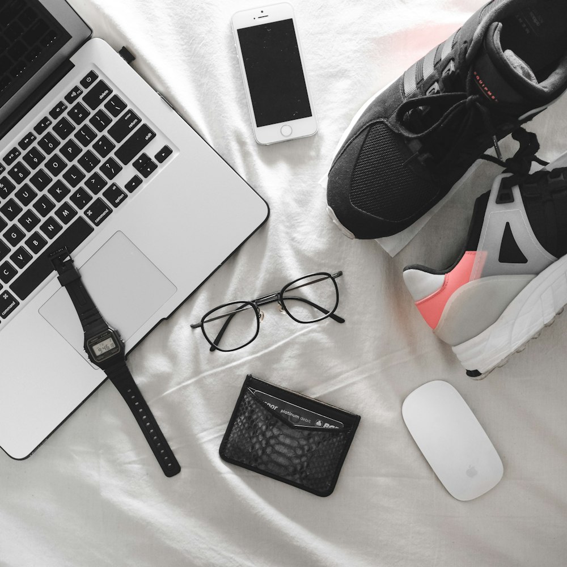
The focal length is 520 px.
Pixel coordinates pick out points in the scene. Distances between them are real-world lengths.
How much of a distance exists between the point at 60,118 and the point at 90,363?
29 centimetres

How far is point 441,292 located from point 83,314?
435mm

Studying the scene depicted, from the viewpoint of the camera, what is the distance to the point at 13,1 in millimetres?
516

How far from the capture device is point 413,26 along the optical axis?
69cm

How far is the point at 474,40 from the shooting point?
542 mm

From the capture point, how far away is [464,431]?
67 centimetres

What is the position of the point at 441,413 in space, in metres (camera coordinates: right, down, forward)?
(0.21, 0.17, 0.68)

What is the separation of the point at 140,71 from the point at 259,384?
439 millimetres

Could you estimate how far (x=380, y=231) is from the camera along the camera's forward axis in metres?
0.64

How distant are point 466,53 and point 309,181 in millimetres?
235

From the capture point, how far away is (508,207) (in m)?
0.62

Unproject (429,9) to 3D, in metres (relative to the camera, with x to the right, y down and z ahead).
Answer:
(0.19, -0.36, 0.69)

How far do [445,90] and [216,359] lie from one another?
0.43 meters

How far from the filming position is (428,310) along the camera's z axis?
0.65 meters

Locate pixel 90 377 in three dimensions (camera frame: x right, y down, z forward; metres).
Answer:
(-0.24, 0.12, 0.64)

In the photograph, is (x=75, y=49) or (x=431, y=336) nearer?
(x=75, y=49)

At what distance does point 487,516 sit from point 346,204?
0.46 meters

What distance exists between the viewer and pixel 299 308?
69 cm

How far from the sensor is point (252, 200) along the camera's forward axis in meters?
0.63
